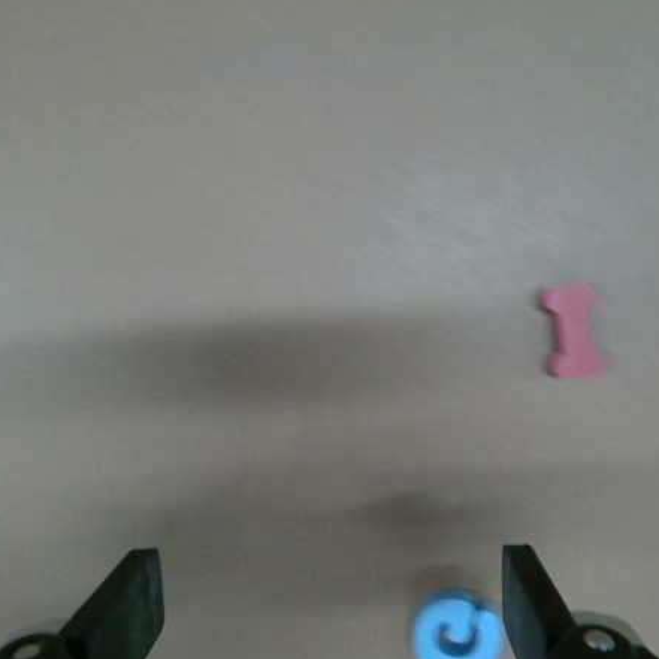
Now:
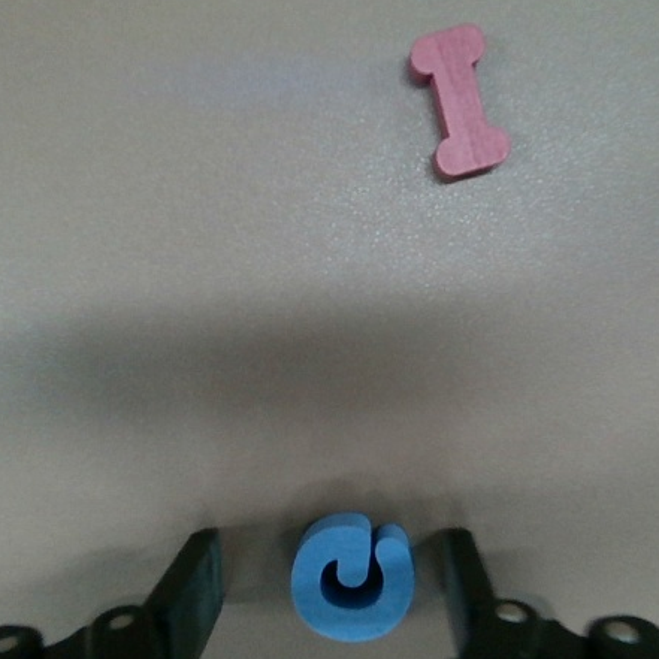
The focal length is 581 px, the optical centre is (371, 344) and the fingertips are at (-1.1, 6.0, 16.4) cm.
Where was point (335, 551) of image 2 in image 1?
[445, 616]
